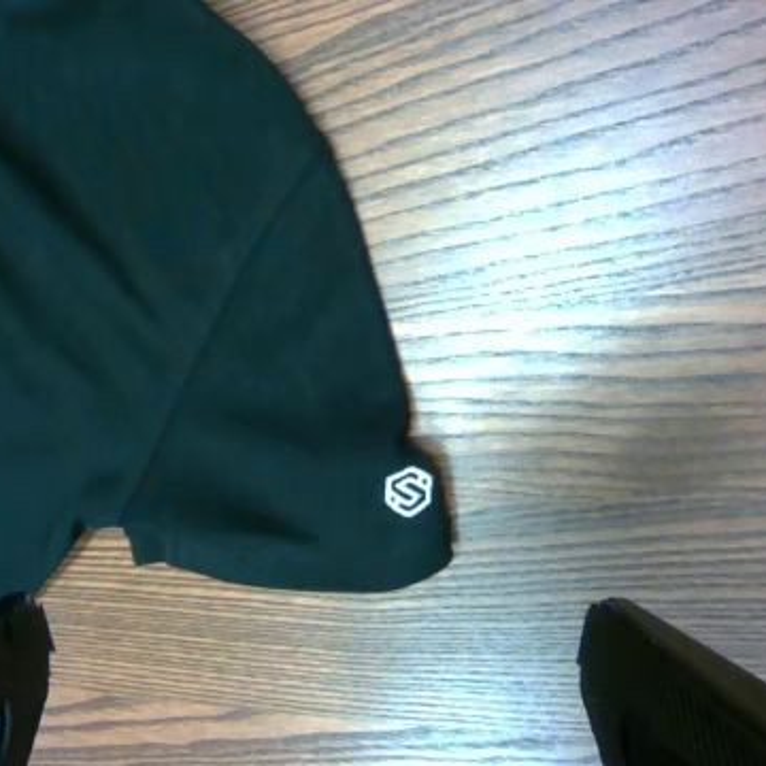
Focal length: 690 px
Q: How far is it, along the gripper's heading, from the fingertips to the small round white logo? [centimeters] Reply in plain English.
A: Approximately 16.1 centimetres.
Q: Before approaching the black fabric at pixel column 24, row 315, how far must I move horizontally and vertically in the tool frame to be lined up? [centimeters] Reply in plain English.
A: Go 14.4 centimetres left and 4.1 centimetres down.
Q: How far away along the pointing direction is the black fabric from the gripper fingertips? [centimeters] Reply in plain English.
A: 24.9 centimetres along the approach axis.
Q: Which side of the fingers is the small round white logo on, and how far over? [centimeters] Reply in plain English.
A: Close to 3.7 centimetres right.
